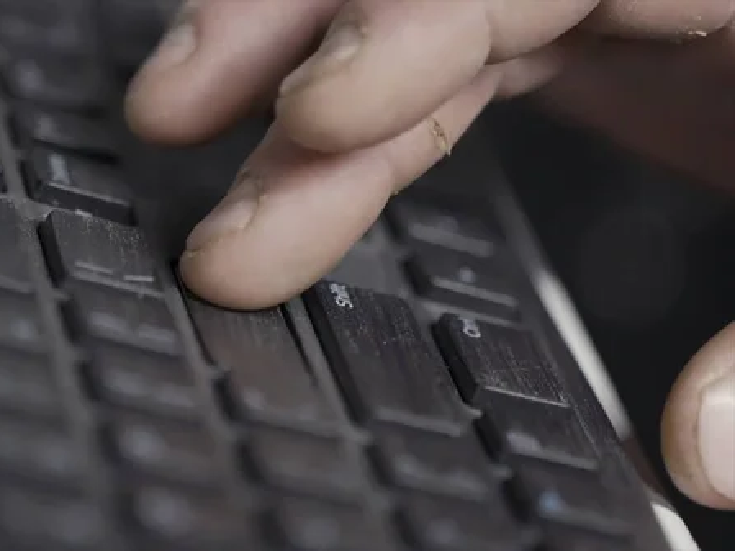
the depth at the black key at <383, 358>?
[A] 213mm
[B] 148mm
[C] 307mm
[C]
